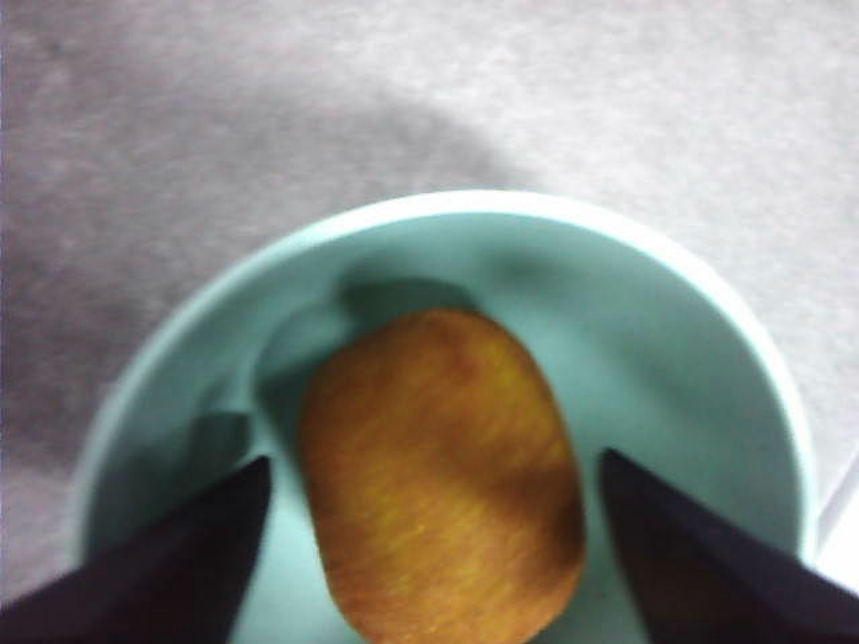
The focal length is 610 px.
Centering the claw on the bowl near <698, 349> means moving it 0.045 m right and 0.028 m up.
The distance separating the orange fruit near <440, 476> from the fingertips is 0.021 m.
